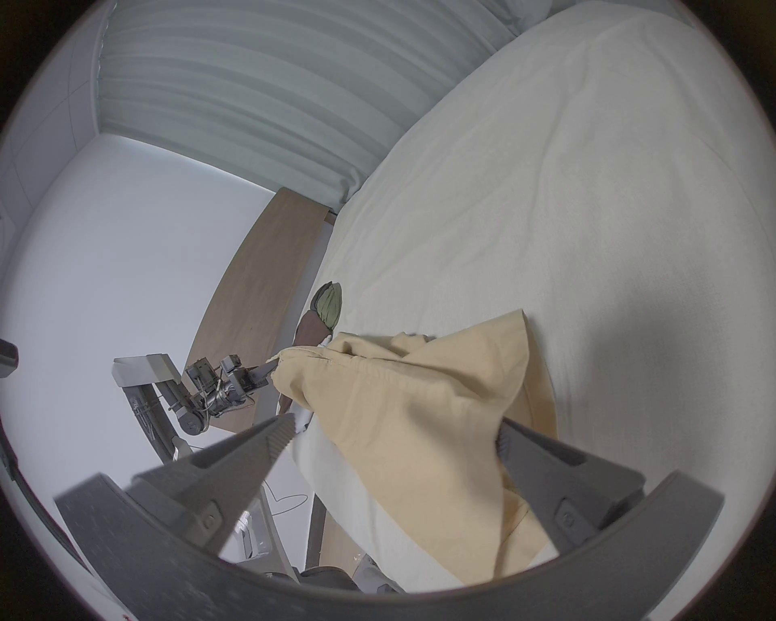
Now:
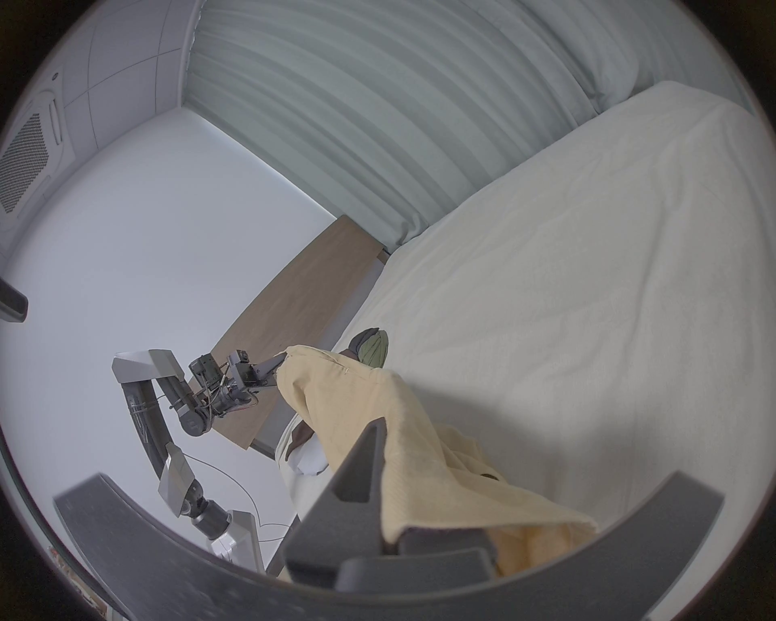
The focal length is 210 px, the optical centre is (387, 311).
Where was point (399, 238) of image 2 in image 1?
[342, 196]
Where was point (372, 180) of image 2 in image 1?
[302, 146]
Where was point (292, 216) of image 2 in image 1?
[231, 203]
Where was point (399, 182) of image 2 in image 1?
[328, 141]
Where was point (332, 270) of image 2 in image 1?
[282, 244]
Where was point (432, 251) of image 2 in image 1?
[370, 199]
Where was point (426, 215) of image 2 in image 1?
[362, 167]
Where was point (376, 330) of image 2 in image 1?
[329, 284]
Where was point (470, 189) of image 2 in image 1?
[400, 132]
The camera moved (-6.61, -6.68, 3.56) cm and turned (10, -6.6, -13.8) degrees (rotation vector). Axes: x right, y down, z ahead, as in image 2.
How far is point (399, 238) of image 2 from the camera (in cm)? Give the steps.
Same point in image 1: (342, 196)
Lens distortion: too large to triangulate
Estimated depth ≈ 138.9 cm
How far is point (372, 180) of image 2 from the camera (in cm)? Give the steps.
Same point in image 1: (302, 146)
Lens distortion: too large to triangulate
Estimated depth ≈ 117.0 cm
